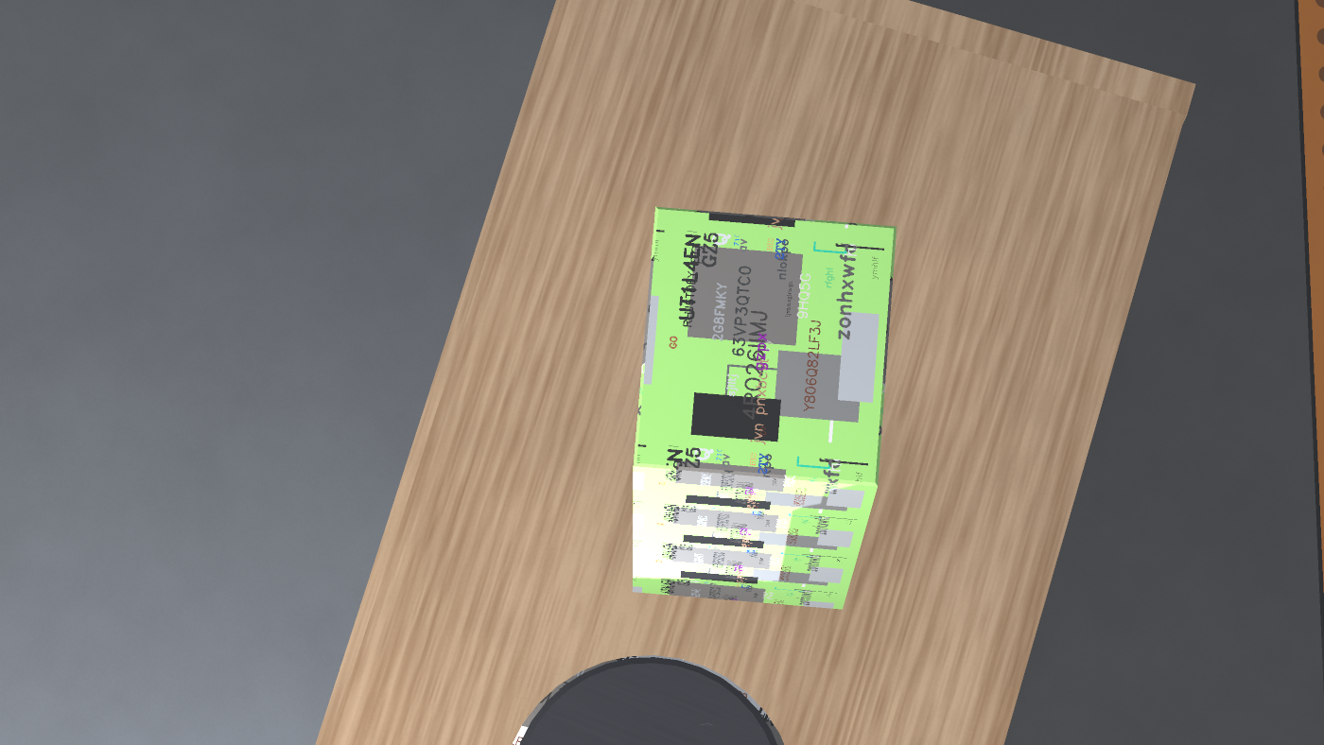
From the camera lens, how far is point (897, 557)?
137.7cm

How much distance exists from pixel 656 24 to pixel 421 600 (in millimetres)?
202

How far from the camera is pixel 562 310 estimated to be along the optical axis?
1.393m

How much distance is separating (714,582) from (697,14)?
7.62 inches

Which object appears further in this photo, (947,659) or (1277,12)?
(1277,12)

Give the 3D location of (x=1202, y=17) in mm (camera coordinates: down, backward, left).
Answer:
(-142, -1756, -216)

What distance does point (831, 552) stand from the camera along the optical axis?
50.36 inches

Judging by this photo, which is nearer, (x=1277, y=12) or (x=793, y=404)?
(x=793, y=404)

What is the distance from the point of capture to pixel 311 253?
173.2 cm

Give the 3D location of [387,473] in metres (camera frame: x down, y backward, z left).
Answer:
(0.039, -1.712, 0.107)

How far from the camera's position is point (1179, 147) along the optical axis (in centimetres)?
174.4

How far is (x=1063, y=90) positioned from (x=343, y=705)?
0.303 metres

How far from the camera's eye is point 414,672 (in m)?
1.367

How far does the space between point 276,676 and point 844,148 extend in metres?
0.403

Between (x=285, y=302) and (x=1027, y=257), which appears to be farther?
(x=285, y=302)

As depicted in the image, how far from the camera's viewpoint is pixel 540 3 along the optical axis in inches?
69.10

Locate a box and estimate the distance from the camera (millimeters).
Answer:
(759, 406), 1183 millimeters

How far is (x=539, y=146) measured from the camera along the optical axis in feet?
4.610
